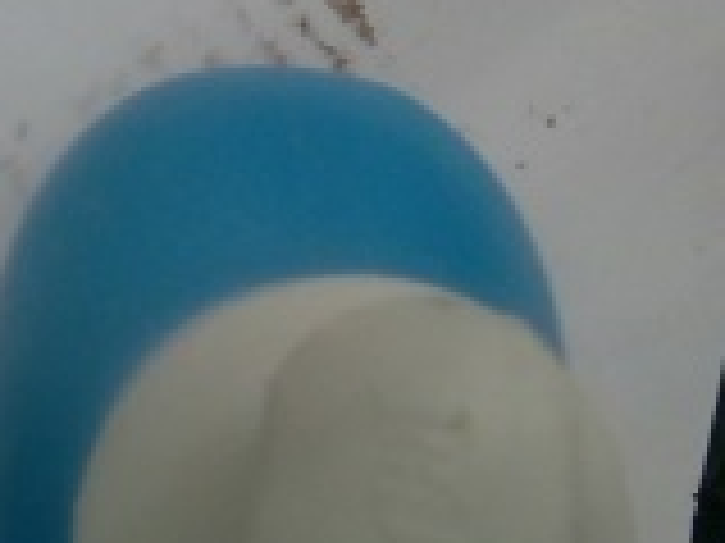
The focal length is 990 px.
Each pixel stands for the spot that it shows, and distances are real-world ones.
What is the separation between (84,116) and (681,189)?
0.149 m

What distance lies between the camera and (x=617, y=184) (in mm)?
263

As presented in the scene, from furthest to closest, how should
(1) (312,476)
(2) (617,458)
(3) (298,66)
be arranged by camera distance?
(2) (617,458) > (3) (298,66) > (1) (312,476)

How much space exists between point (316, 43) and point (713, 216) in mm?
109

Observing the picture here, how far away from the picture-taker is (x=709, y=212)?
269 mm

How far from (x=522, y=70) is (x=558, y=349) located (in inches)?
2.72

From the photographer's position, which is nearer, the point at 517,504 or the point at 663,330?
the point at 517,504

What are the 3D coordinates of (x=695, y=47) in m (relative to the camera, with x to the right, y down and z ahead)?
(0.080, -0.055, 0.267)

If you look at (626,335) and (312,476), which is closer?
(312,476)

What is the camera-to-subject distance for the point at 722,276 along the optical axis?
270mm

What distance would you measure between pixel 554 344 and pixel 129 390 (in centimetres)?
20.8

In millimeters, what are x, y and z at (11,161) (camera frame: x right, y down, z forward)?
(-83, -26, 226)

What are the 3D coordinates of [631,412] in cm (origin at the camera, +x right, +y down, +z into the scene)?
(6.5, 3.5, 26.5)

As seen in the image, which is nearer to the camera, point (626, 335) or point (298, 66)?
point (298, 66)

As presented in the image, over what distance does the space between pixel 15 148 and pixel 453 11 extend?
112 millimetres

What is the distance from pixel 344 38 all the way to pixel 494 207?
5.5 centimetres

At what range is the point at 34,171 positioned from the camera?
0.227 m

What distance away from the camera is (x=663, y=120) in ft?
0.871

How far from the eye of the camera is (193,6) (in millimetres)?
236

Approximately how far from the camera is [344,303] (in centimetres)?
5.0

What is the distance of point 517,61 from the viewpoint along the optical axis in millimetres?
256

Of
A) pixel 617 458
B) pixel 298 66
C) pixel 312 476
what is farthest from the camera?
pixel 617 458

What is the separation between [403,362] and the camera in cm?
4.8
